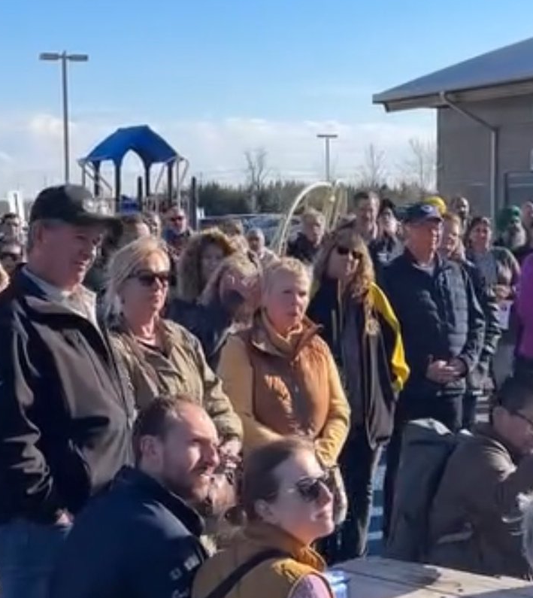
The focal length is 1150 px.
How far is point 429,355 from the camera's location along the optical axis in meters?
5.96

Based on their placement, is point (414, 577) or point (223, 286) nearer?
point (414, 577)

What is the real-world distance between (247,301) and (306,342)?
0.59m

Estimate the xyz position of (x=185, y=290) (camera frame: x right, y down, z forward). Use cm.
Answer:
(-45, -5, 631)

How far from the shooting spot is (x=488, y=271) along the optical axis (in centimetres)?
981

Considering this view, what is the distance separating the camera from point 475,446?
4.21m

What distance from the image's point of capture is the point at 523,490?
13.3 feet

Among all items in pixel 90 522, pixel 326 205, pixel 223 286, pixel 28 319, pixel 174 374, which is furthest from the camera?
pixel 326 205

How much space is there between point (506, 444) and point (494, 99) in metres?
20.4

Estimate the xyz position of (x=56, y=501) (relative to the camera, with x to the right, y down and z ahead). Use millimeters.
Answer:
(-585, 564, 3208)

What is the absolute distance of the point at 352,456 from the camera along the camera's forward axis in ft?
18.4

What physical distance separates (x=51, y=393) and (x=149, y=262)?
840 millimetres

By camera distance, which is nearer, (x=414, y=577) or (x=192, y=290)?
(x=414, y=577)

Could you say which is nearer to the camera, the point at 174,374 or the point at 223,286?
the point at 174,374

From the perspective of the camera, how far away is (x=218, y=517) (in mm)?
3033

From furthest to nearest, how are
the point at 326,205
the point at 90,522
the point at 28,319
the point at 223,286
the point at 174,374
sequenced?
the point at 326,205 → the point at 223,286 → the point at 174,374 → the point at 28,319 → the point at 90,522

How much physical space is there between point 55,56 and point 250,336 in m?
25.6

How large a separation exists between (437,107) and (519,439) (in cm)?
2147

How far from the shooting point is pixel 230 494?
302 centimetres

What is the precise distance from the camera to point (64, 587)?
263cm

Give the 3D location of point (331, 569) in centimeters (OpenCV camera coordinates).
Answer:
(22, 90, 385)

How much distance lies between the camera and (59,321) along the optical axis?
3.28 m

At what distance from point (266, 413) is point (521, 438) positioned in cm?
103
